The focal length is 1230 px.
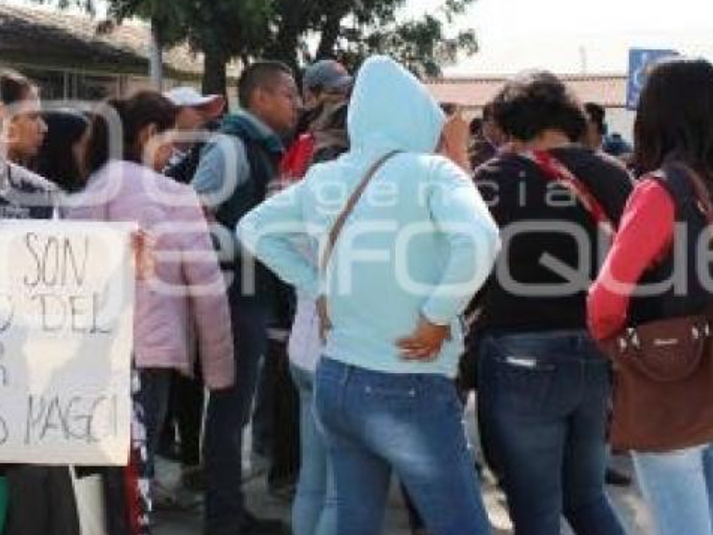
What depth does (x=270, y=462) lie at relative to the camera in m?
6.34

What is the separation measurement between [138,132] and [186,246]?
1.65 feet

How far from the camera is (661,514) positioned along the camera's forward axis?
334 cm

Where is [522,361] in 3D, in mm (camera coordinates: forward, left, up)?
(3559, -471, -268)

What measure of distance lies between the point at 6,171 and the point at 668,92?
180cm

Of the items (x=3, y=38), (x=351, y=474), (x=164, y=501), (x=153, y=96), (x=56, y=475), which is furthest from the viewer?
(x=3, y=38)

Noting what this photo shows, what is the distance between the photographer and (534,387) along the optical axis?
11.7 feet

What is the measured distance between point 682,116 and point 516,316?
0.74m

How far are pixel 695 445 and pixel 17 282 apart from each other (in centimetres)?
179

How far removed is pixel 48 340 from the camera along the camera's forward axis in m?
3.06

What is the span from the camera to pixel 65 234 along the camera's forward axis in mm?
3043

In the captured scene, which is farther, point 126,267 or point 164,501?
point 164,501

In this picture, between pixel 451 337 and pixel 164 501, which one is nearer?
pixel 451 337

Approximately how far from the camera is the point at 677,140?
10.8 feet

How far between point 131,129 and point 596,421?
6.93ft

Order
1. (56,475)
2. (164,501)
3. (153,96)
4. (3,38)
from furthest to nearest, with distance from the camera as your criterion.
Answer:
(3,38)
(164,501)
(153,96)
(56,475)

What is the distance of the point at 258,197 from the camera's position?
17.3 feet

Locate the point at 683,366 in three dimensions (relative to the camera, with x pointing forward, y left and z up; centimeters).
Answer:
(321, -84, -25)

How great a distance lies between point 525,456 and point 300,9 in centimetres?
1295

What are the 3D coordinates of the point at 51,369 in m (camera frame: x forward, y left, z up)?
(3.05, 0.76, -0.25)

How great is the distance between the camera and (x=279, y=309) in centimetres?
543

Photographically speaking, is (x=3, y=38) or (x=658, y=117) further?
(x=3, y=38)

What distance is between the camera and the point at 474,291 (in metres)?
3.26
